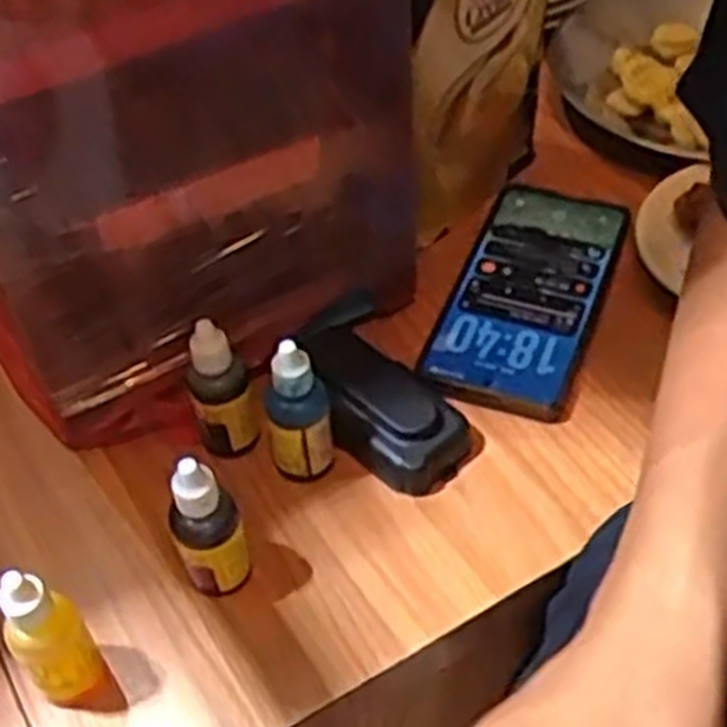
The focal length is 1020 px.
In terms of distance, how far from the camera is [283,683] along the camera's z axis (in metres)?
0.427

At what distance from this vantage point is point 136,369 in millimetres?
500

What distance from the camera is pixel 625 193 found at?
64.5 centimetres

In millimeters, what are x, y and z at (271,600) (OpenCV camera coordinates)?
(-42, 108, 458)

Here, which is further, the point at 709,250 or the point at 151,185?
the point at 151,185

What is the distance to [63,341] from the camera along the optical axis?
1.529ft

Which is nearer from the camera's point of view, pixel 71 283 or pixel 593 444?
pixel 71 283

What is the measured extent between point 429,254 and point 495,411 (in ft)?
0.425

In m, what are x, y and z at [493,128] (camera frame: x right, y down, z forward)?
(0.075, -0.137, 0.608)

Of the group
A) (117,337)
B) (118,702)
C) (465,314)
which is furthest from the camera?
(465,314)

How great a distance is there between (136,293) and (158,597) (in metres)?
0.141

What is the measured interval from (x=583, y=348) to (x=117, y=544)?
0.260 metres

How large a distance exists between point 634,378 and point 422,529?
5.48 inches

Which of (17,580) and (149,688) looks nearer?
(17,580)

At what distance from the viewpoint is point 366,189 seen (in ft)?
1.670

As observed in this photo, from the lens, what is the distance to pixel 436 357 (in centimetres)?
53.6

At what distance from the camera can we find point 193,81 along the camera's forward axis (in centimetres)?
42.0

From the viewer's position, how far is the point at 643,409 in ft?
1.701

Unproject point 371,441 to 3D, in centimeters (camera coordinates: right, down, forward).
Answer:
(0.4, 3.8, 49.8)

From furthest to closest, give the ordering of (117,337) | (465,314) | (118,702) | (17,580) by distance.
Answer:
(465,314), (117,337), (118,702), (17,580)

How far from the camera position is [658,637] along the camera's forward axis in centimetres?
27.8

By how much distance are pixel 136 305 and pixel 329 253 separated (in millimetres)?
105

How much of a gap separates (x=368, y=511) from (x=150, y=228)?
16.8 cm
